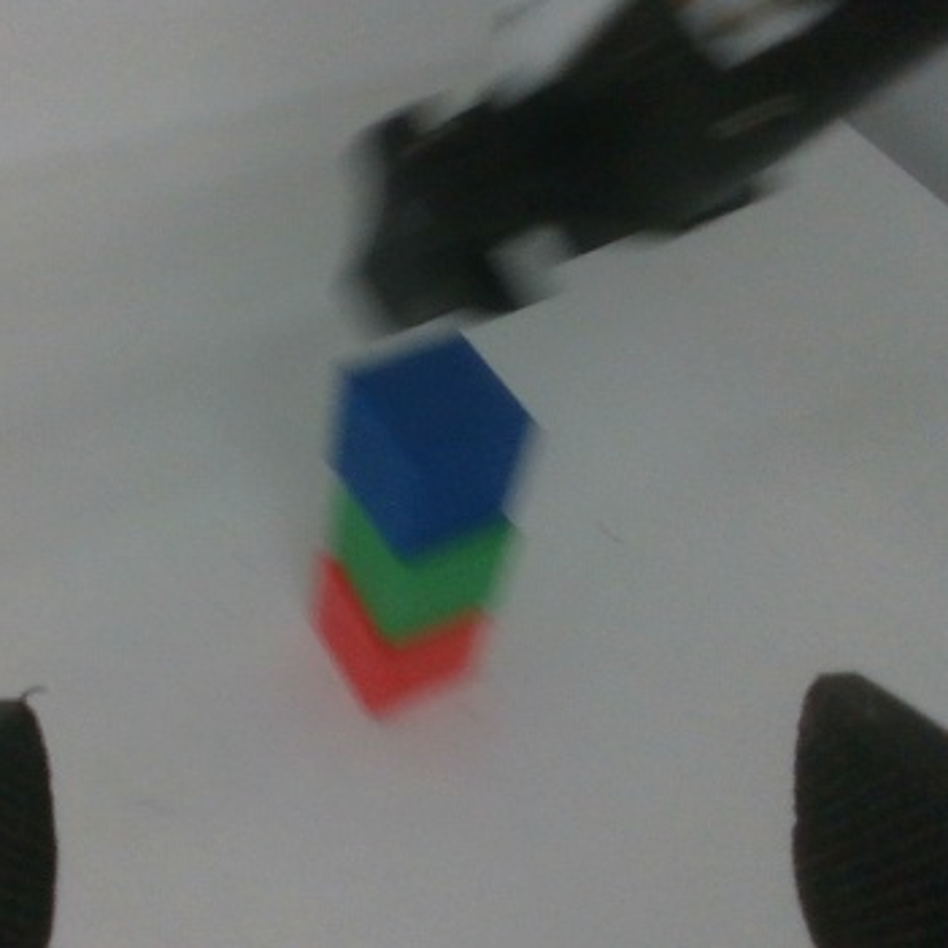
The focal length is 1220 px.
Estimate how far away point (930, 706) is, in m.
0.526
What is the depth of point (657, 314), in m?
0.658
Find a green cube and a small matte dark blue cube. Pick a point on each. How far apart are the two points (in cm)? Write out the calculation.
Green cube: at (430, 587), depth ≈ 44.2 cm
Small matte dark blue cube: at (430, 417), depth ≈ 40.6 cm
Difference across the image ≈ 6.0 cm
Depth difference = 44.2 − 40.6 = 3.6 cm
Distance = √(difference across the image² + depth difference²) = √(6.0² + 3.6²) = 7.0 cm
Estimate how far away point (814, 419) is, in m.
0.621
